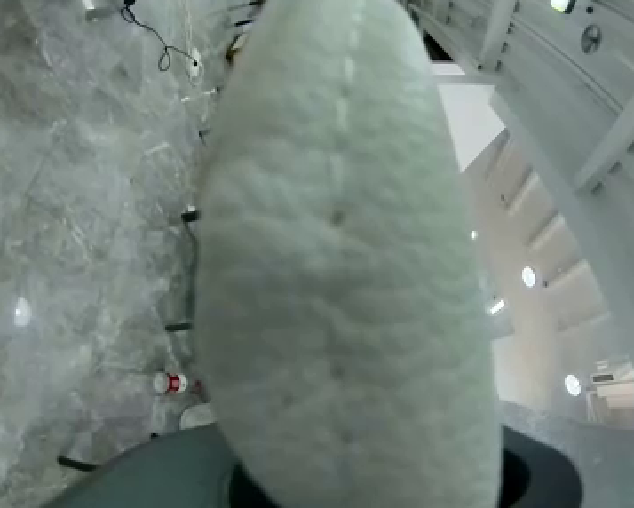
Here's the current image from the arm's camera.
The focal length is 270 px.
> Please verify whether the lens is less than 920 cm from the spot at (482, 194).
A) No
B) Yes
B
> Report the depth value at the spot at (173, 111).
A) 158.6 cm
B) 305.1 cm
A
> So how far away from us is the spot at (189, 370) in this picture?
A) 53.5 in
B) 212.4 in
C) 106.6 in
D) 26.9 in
A
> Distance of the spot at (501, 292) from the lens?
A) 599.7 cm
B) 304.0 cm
A
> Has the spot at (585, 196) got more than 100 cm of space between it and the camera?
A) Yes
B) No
A
